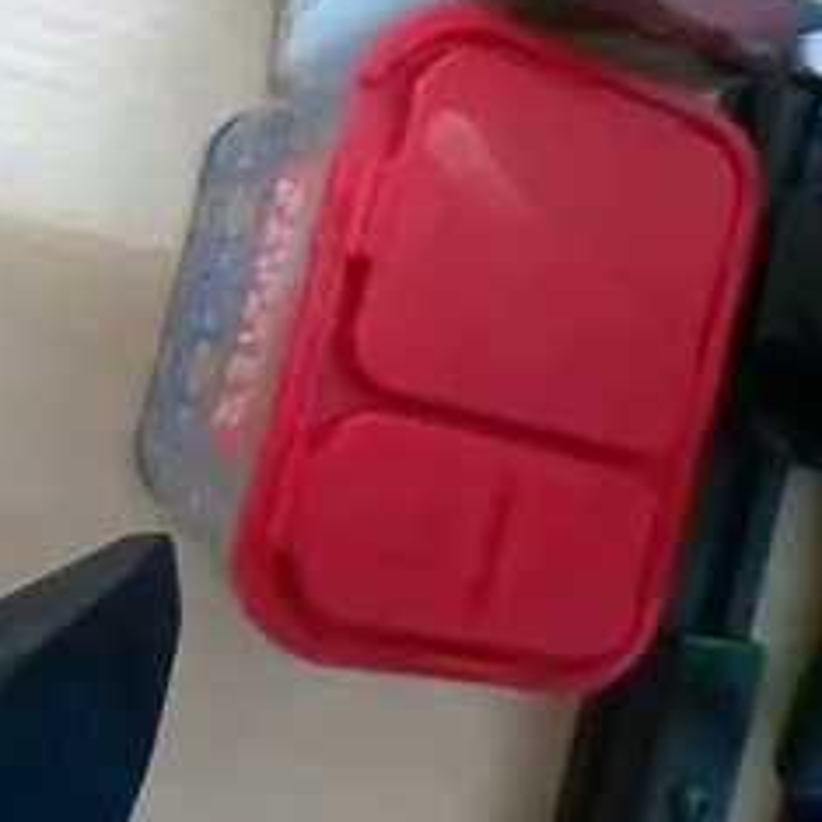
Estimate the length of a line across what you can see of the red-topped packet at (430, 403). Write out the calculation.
Actual span: about 6.6 cm
Edge pixels: (367, 666), (521, 30)
Span in pixels = sqrt((521 - 367)^2 + (666 - 30)^2) = 654 px
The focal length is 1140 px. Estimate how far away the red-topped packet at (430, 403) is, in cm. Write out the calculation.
Depth = focal length * actual span / span in pixels = 1140 * 6.6 / 654 = 11.5 cm
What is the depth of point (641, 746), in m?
0.20
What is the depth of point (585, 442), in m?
0.12
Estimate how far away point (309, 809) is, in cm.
19.7
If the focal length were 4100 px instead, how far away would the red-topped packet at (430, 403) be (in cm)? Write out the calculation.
Depth = focal length * actual span / span in pixels = 4100 * 6.6 / 654 = 41.4 cm
